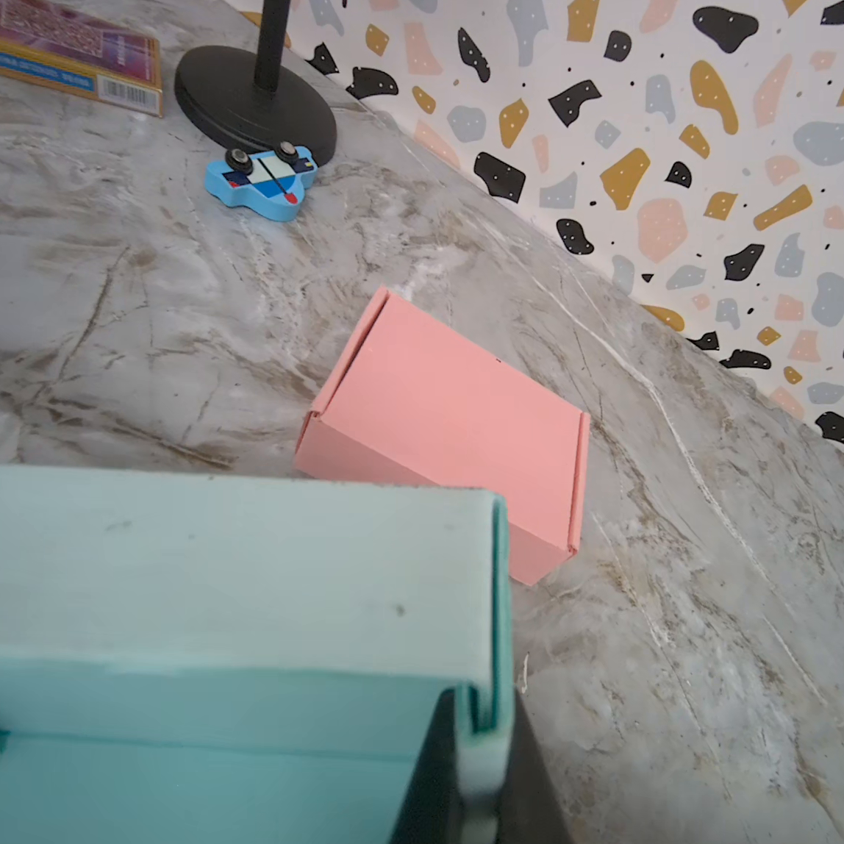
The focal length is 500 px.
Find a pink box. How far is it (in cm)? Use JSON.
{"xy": [456, 431], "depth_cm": 26.5}
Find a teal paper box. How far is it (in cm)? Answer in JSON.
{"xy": [129, 577], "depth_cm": 9.0}
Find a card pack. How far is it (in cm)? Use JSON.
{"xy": [66, 49], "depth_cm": 30.1}
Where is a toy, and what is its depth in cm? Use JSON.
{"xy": [257, 184], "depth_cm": 32.2}
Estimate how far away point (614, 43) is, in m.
0.43
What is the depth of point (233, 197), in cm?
31.6
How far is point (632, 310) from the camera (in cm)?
51.9
